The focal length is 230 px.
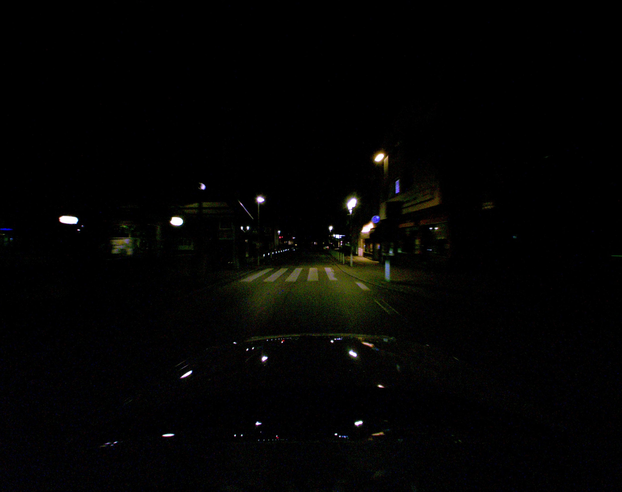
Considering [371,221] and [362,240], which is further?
[362,240]

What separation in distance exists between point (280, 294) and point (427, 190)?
872cm

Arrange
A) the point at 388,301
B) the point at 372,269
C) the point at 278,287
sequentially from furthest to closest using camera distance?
the point at 372,269 > the point at 278,287 > the point at 388,301

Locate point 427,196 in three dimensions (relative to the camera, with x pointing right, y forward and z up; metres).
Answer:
(5.46, 11.35, 2.32)

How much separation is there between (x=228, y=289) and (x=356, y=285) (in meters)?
4.78

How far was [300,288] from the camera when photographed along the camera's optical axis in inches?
332

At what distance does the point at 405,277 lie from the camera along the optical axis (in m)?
10.3

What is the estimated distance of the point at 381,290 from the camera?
7.84m

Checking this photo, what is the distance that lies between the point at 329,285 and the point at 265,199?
11235 millimetres

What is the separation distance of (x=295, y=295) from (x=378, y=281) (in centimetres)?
382

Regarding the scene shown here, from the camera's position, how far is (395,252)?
18.2 metres

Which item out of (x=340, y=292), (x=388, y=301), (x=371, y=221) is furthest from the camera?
(x=371, y=221)

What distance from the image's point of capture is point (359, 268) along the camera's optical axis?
48.0 feet

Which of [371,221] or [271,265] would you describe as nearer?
[271,265]

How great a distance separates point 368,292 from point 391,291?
0.79 meters

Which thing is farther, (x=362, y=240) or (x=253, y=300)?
(x=362, y=240)

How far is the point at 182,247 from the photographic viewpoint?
158 ft

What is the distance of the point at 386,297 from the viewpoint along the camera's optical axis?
671 centimetres

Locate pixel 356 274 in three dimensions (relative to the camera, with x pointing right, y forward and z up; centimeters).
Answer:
(205, 1155, -148)

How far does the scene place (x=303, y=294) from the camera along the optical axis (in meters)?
7.30

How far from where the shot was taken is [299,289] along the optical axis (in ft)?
27.2

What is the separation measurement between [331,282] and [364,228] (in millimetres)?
18899

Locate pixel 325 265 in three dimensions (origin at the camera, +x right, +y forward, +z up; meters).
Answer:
(0.74, 17.80, -1.60)
